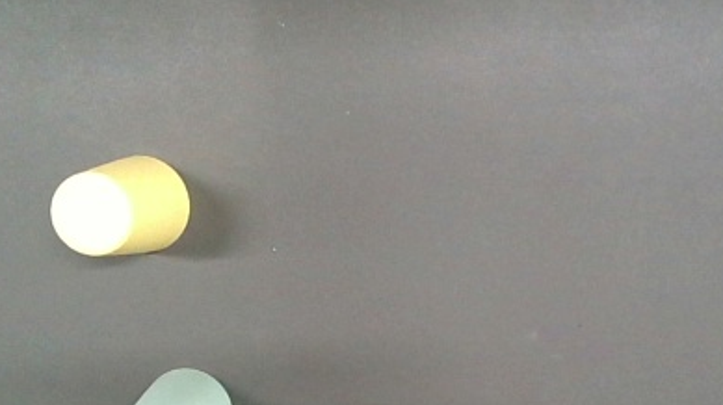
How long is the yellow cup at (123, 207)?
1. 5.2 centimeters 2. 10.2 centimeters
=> 2. 10.2 centimeters
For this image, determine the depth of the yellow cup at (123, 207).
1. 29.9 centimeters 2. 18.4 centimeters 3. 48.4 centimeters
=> 3. 48.4 centimeters
